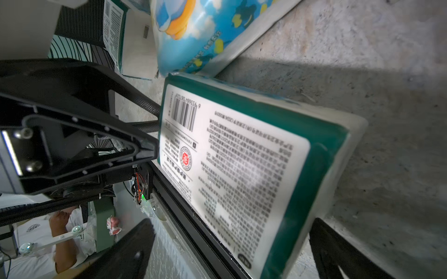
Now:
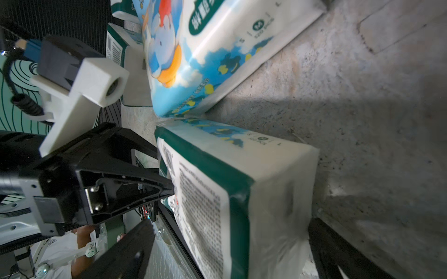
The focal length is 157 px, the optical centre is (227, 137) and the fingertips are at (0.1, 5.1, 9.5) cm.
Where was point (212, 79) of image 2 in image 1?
[224, 32]
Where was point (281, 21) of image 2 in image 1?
out of view
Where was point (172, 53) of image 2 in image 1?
[184, 0]
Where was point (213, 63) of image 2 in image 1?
[229, 9]
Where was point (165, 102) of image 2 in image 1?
[173, 57]
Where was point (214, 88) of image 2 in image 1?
[223, 46]
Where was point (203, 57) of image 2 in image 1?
[219, 1]
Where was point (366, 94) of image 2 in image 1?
[379, 46]
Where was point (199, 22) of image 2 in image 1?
out of view
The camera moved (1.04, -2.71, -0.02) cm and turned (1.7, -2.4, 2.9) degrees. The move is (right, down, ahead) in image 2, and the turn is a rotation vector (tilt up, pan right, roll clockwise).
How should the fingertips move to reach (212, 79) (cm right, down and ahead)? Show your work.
In image 1: (224, 32)
Lens distortion: small
Without the rotation = (224, 32) rotated by (-1.7, 2.4, -2.9) degrees = (225, 39)
Disparity in y = 39 - 79 = -40 px
Pixels from centre = 39 - 137 = -98 px
Depth = (focal length * move down - pixels from centre * move ahead) / disparity = (157 * (-2.71) - (-98) * (-0.02)) / (-40) = (-425.47 - 1.96) / (-40) = -427.43 / (-40) = 10.7 cm
Right of the camera ~ -1.0 cm
Down from the camera ~ -3.7 cm
From the fingertips = (right, down, depth) - fingertips = (-1.0, -3.7, 10.7) - (0.1, 5.1, 9.5) = (-1.1, -8.8, 1.2) cm
Would closing now pinch that exact spot? no
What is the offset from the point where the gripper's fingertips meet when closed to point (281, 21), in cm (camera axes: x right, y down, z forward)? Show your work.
In image 1: out of view, so can't triangulate
Estimated depth ~ 8.6 cm
Right of the camera ~ 2.9 cm
Down from the camera ~ -5.9 cm
From the fingertips = (right, down, depth) - fingertips = (2.9, -5.9, 8.6) - (0.1, 5.1, 9.5) = (2.8, -11.0, -0.9) cm
Would closing now pinch that exact spot? no
